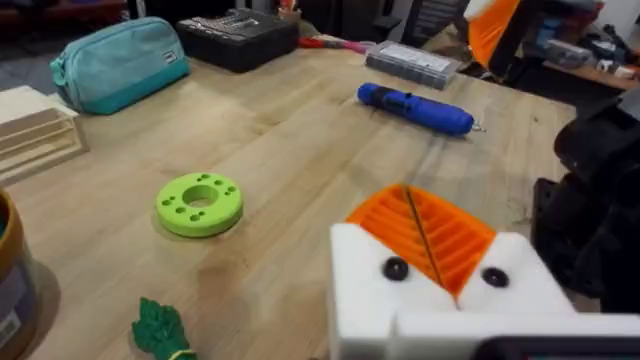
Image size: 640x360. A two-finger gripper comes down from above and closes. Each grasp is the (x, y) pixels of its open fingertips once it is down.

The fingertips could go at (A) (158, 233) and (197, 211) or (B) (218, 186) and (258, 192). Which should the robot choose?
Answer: A

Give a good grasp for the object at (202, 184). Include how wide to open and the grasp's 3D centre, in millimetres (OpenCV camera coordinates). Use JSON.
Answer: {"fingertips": [[196, 204], [250, 234]], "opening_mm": 73, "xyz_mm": [-101, 38, 388]}

